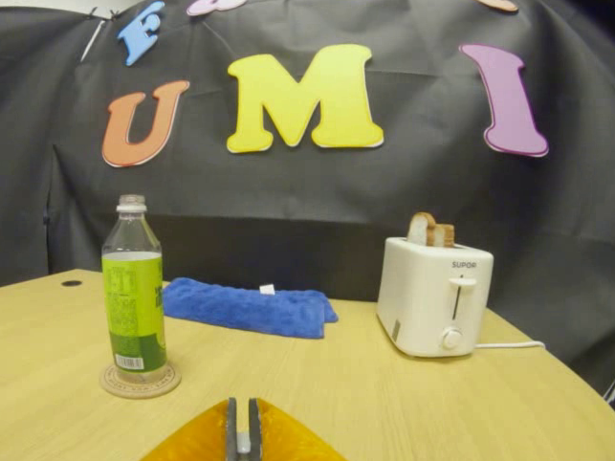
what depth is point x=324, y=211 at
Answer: 63.4 cm
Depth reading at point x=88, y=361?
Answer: 26.2 cm
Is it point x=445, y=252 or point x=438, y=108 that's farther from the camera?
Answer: Point x=438, y=108
